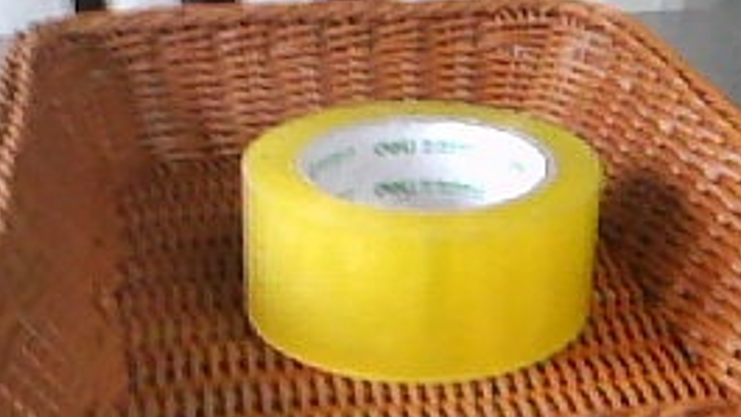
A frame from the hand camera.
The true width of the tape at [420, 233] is 0.104 metres.
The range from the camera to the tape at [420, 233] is 0.377 metres.
